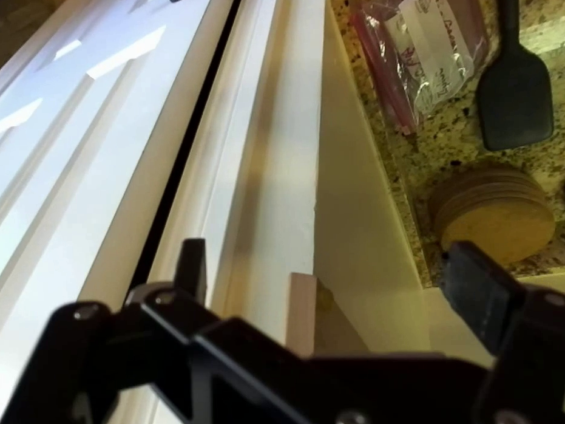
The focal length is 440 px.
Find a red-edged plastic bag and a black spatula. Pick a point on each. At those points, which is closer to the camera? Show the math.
Red-edged plastic bag: pixel (424, 35), depth ≈ 54.0 cm
Black spatula: pixel (513, 90), depth ≈ 65.2 cm
Comparison: 54.0 < 65.2
Closer: red-edged plastic bag
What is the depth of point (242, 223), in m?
0.31
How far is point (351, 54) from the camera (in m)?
0.55
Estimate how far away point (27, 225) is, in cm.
39.4
